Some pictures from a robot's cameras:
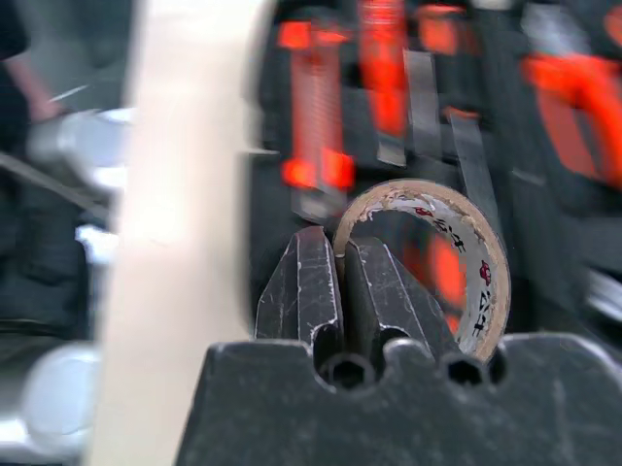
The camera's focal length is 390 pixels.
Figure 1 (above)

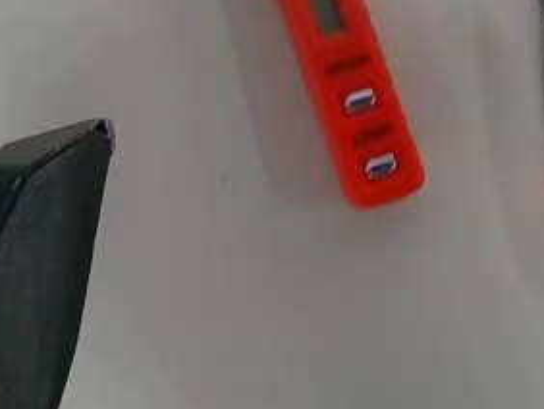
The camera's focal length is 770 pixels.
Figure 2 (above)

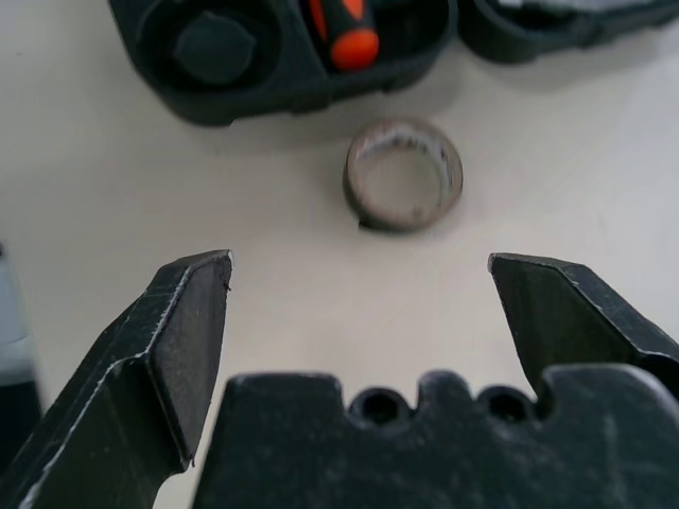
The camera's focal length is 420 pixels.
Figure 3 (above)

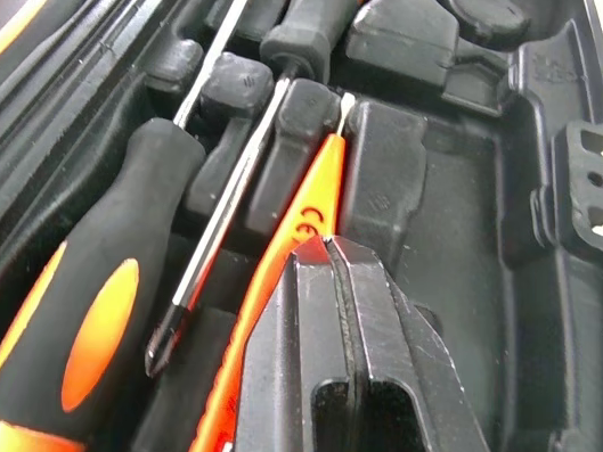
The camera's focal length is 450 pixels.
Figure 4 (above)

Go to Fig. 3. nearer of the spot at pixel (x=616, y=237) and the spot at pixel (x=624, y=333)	the spot at pixel (x=624, y=333)
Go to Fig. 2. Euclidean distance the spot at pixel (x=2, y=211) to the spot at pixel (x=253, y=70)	101 millimetres
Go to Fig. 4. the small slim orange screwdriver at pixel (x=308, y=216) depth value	111 millimetres
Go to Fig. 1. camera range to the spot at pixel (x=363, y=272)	74 millimetres
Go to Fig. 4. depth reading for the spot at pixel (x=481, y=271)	128 millimetres
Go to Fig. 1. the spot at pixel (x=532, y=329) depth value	175 millimetres
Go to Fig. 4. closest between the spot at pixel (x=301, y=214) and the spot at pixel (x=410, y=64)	the spot at pixel (x=301, y=214)
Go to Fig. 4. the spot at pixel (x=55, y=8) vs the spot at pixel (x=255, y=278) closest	the spot at pixel (x=255, y=278)
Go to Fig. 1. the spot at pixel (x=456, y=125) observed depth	220 millimetres
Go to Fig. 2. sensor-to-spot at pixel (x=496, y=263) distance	172 millimetres
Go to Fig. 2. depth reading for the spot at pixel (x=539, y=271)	172 millimetres
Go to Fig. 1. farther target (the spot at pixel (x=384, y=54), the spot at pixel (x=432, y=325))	the spot at pixel (x=384, y=54)
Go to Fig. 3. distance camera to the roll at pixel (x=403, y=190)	186 millimetres
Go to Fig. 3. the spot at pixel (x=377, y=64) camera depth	182 millimetres
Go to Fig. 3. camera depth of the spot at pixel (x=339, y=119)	197 millimetres
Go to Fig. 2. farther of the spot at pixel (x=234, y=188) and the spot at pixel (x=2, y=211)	the spot at pixel (x=234, y=188)
